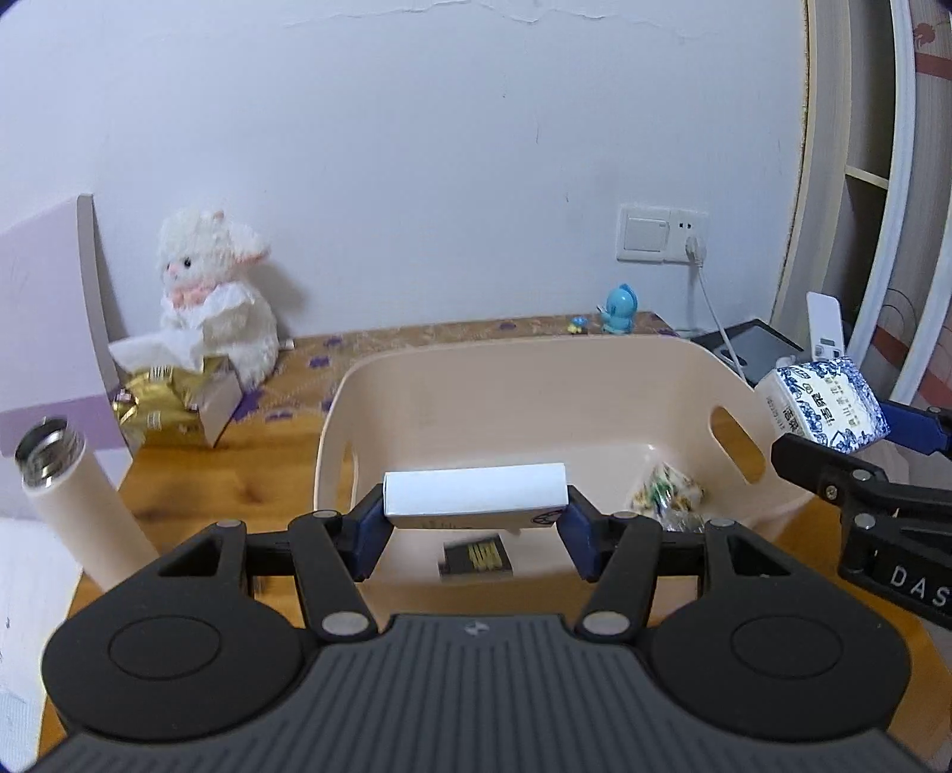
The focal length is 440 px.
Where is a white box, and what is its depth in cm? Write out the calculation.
Location: (474, 492)
Edge pixels: (382, 505), (569, 495)
Span in pixels = sqrt((569 - 382)^2 + (505 - 495)^2) = 187 px
Real span ≈ 5.6 cm
Depth = focal length * real span / span in pixels = 440 * 5.6 / 187 = 13.2 cm
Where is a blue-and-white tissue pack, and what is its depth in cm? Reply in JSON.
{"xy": [823, 407], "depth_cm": 13.9}
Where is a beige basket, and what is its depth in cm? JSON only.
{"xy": [536, 380], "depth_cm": 35.9}
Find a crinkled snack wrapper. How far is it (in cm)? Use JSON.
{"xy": [667, 497], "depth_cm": 32.2}
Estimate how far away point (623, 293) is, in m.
0.59
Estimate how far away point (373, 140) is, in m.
0.49
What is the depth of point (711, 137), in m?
0.55
